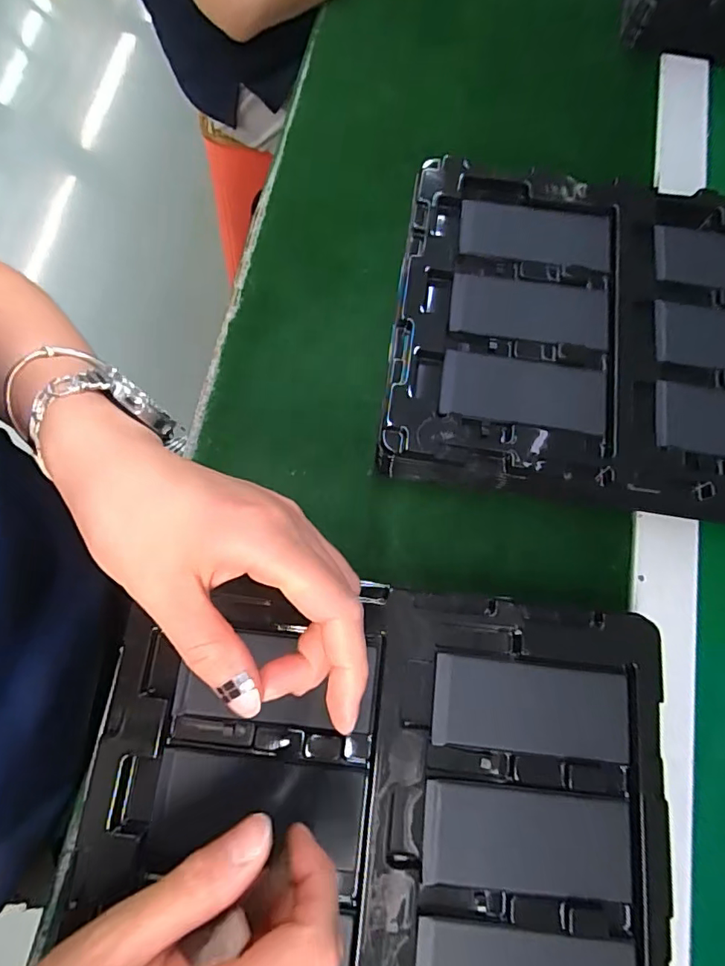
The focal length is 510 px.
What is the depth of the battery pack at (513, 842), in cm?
24.5
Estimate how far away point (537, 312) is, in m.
0.323
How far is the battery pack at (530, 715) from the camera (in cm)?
26.1
